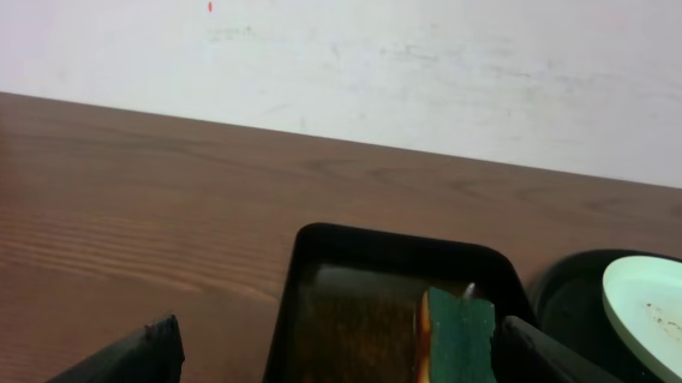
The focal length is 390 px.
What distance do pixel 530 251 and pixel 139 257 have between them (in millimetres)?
391

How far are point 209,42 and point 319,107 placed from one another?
6.97 inches

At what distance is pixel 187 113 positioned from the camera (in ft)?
1.96

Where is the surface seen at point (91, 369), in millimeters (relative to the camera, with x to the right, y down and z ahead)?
(-43, 30, 65)

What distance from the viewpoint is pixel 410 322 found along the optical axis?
1.016ft

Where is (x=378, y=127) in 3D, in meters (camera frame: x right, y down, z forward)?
(0.057, -0.097, 0.597)

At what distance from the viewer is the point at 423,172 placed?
0.56 metres

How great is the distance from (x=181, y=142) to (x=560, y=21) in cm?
53.0

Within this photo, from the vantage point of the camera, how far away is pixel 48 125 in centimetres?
52.3

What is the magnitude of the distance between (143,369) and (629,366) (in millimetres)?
363

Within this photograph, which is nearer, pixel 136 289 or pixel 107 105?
pixel 136 289

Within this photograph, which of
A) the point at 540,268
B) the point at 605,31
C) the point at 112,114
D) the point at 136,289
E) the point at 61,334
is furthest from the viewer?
the point at 112,114

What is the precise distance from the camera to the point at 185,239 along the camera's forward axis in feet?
1.19

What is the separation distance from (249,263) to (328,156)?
0.25 m

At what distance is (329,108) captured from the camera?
58.5cm

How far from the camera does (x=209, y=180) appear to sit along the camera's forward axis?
1.504 feet

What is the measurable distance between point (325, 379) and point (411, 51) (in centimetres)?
43.8

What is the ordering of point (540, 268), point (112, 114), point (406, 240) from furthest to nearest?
point (112, 114) → point (540, 268) → point (406, 240)

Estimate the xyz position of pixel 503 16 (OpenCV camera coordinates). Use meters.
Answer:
(0.212, -0.229, 0.512)

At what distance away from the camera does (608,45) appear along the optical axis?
20.74 inches

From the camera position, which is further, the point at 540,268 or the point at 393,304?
the point at 540,268

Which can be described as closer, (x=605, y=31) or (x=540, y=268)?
(x=540, y=268)

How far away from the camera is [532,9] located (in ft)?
1.66
